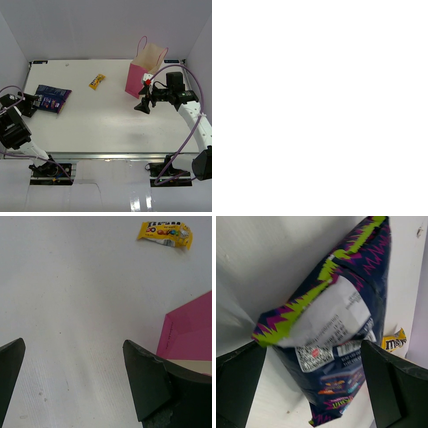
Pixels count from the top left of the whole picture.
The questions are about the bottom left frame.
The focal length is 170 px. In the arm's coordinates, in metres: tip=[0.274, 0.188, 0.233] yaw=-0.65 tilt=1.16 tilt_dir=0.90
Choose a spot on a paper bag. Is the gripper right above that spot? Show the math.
Paper bag: pixel (196, 326)
Where the gripper would land: (73, 360)
Gap right in the picture ≈ 0.189 m
Gap up in the picture ≈ 0.046 m
Picture right, in the arm's axes = (cos(yaw), sin(yaw)) = (cos(-0.65), sin(-0.65)) = (0.796, -0.605)
Picture up, in the arm's axes = (-sin(yaw), cos(yaw)) = (0.605, 0.796)
Move = gap right × picture right + gap up × picture up = 0.189 × (0.796, -0.605) + 0.046 × (0.605, 0.796) = (0.178, -0.078) m
Goal = tip + move = (0.274, 0.188) + (0.178, -0.078) = (0.452, 0.110) m
Distance to move = √(0.178² + (-0.078)²) = 0.194 m
Lined up (within 0.02 m)? 0.194 ≥ 0.02, so no
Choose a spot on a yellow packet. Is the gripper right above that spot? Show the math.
Yellow packet: pixel (165, 234)
Where the gripper would land: (73, 360)
Gap right in the picture ≈ 0.209 m
Gap up in the picture ≈ 0.290 m
Picture right, in the arm's axes = (cos(yaw), sin(yaw)) = (cos(-0.65), sin(-0.65)) = (0.796, -0.605)
Picture up, in the arm's axes = (-sin(yaw), cos(yaw)) = (0.605, 0.796)
Move = gap right × picture right + gap up × picture up = 0.209 × (0.796, -0.605) + 0.290 × (0.605, 0.796) = (0.342, 0.104) m
Goal = tip + move = (0.274, 0.188) + (0.342, 0.104) = (0.616, 0.292) m
Distance to move = √(0.342² + 0.104²) = 0.357 m
Lined up (within 0.02 m)? 0.357 ≥ 0.02, so no
